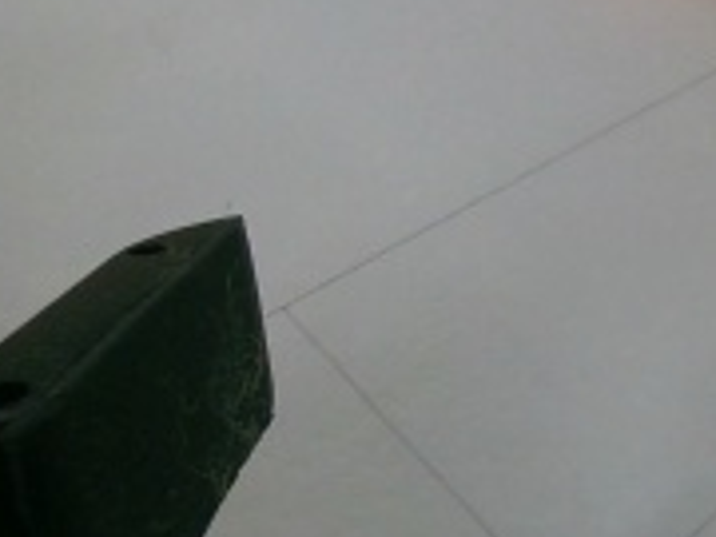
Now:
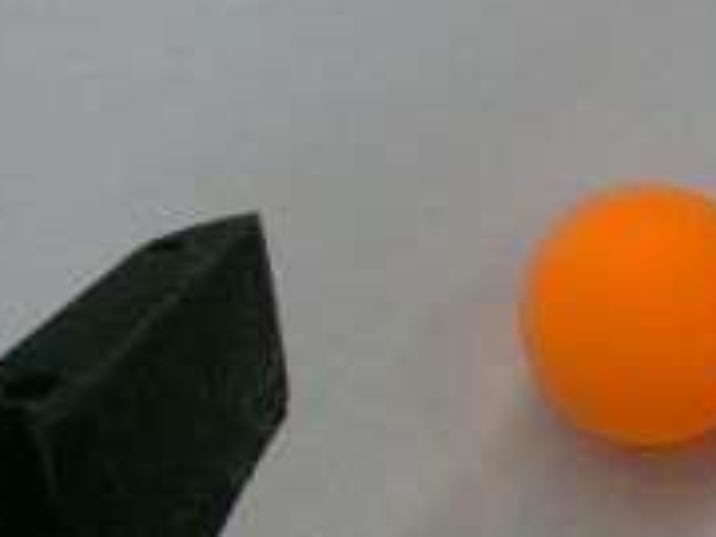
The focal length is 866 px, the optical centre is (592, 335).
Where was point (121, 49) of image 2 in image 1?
out of view
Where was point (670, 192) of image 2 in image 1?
out of view
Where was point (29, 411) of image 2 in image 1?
on the gripper
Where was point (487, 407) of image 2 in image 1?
out of view
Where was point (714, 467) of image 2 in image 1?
out of view
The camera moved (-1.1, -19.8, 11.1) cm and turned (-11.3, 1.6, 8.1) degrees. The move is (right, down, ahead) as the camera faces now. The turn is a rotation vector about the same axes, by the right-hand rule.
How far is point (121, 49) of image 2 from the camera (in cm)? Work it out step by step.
Match in image 1: out of view, so can't triangulate
Depth by eye ≈ 18.5 cm
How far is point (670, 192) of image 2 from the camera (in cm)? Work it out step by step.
Match in image 1: out of view, so can't triangulate
Depth by eye ≈ 12.5 cm
